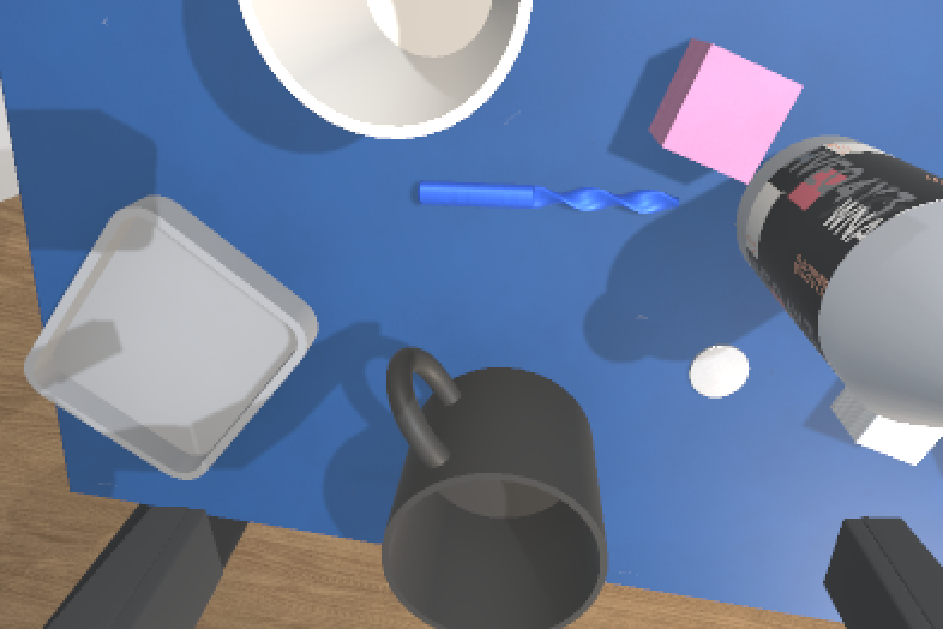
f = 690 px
How far forward must the end effector still travel before its fingertips draw level with the coin? Don't use digits.

eight inches

How far forward must the end effector still travel before its fingertips draw level with the tray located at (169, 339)? Don't use digits.

eight inches

Is the tray on the gripper's right or left side?

left

Report the distance the cube located at (723, 109) lies ahead of the fingertips along the gripper's heading. Don't use digits.

seven inches

Compute the lateral displacement of the coin from the center of the fingertips. Don't use digits.

three inches to the right

How far apart are the jaw tips and the drill bit? Don't use digits.

eight inches

